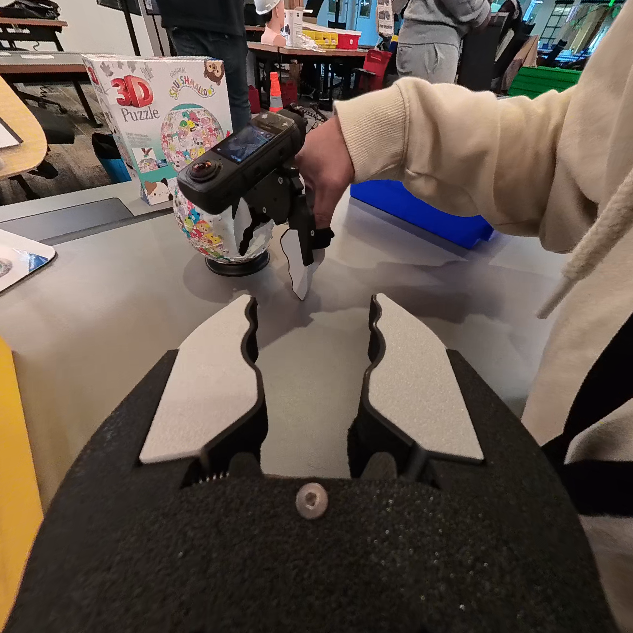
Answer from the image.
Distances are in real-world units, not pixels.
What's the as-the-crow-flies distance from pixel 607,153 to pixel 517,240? Just about 307 millimetres.
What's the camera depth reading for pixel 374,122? Roughly 240 millimetres from the viewpoint.
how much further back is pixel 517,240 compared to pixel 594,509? Approximately 319 millimetres.
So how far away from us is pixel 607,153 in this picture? 200 millimetres from the camera.
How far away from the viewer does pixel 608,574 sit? About 159 millimetres from the camera.
